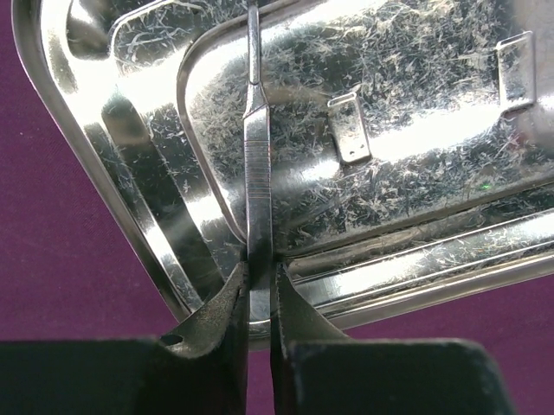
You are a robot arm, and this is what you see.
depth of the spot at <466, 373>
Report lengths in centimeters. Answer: 3.2 cm
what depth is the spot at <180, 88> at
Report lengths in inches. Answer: 4.7 in
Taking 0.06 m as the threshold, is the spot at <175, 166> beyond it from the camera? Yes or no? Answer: Yes
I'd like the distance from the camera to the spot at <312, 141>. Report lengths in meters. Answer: 0.126 m
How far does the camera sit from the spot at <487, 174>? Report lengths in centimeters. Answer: 13.2 cm
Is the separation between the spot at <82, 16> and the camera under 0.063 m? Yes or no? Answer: No
